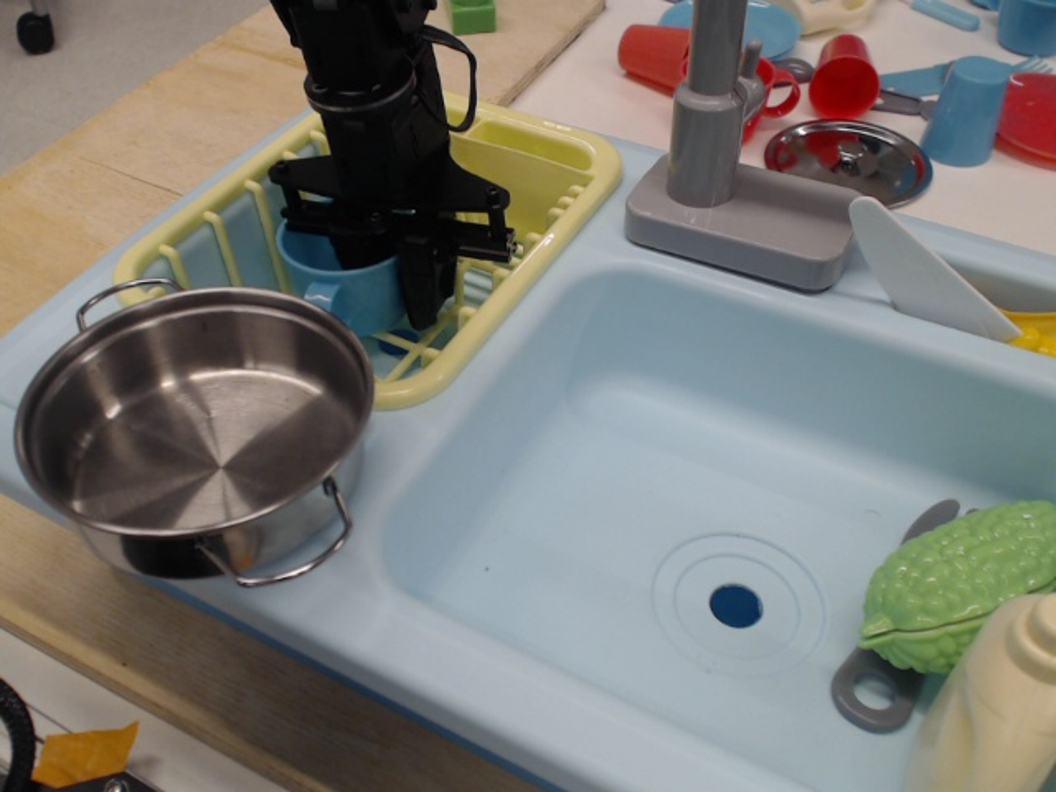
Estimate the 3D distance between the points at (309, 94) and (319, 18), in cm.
3.1
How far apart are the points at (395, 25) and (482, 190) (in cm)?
6.9
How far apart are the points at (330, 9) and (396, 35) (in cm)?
2.5
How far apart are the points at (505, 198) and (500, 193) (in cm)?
0.4
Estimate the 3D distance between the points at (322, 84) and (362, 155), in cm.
3.0
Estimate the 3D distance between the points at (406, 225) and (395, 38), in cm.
7.9
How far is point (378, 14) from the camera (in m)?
0.331
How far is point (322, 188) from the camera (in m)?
0.393
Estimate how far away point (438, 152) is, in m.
0.399
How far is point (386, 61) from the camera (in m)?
0.342
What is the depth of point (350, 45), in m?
0.335
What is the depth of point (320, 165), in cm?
40.3
